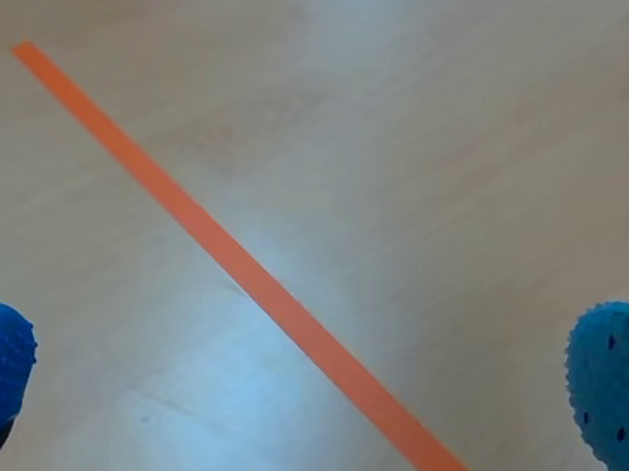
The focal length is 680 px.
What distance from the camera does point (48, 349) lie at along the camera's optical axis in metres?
0.338

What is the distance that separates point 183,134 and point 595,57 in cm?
34.3

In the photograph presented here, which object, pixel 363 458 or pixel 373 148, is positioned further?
pixel 373 148

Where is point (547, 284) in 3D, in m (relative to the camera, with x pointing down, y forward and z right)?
(0.029, 0.408, 0.135)

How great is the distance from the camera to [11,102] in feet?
1.548

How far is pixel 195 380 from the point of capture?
0.336 meters

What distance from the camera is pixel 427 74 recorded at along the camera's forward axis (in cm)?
54.2

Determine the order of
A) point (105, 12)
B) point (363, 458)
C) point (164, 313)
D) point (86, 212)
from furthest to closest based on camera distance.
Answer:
point (105, 12) > point (86, 212) > point (164, 313) > point (363, 458)

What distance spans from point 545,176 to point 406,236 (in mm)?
118

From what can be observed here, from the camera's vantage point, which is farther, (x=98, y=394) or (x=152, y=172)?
(x=152, y=172)

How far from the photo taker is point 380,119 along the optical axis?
0.498 metres

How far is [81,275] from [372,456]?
0.188 m

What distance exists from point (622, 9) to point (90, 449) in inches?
22.97

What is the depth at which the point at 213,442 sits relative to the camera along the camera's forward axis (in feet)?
1.031

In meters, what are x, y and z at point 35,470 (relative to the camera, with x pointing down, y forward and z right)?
(0.109, 0.294, -0.130)

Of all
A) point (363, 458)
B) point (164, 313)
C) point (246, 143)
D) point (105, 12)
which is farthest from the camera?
point (105, 12)

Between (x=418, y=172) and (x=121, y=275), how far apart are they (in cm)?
20.8

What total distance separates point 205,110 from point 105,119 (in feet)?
0.230

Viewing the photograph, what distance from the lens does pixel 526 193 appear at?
46.0 cm

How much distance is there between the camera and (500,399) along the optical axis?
349mm

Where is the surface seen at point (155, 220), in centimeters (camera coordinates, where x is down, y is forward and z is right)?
(-0.9, 40.8, -9.7)

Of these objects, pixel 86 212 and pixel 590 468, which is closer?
pixel 590 468

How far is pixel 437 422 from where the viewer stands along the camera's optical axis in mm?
336
